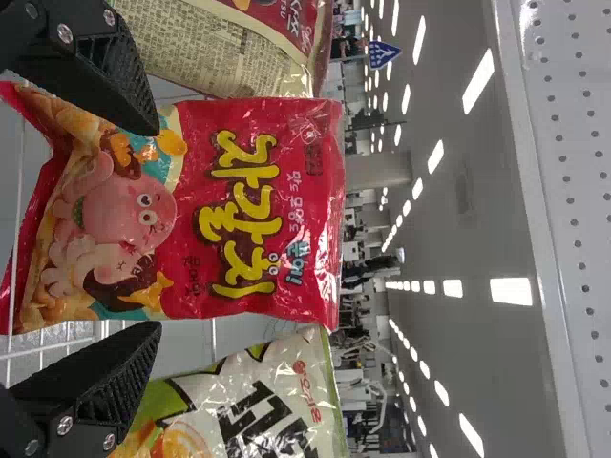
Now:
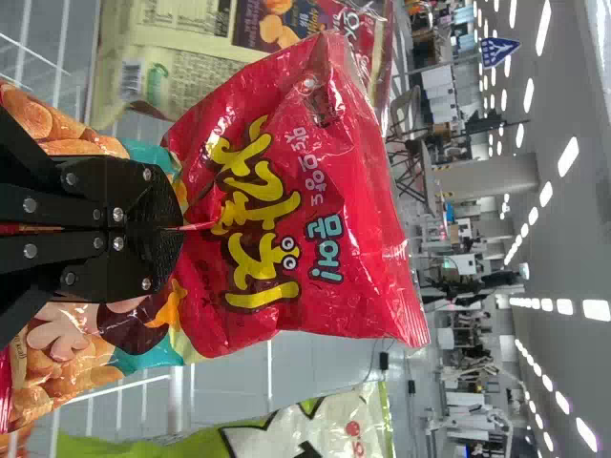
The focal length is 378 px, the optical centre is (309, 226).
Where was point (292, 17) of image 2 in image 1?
out of view
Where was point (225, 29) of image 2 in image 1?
out of view
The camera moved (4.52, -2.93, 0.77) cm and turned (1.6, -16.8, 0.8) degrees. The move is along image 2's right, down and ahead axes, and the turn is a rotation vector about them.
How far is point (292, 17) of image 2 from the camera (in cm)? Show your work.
Match in image 1: out of view, so can't triangulate
Depth ≈ 28.7 cm
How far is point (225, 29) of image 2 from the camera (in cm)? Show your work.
Match in image 1: out of view, so can't triangulate
Depth ≈ 27.5 cm
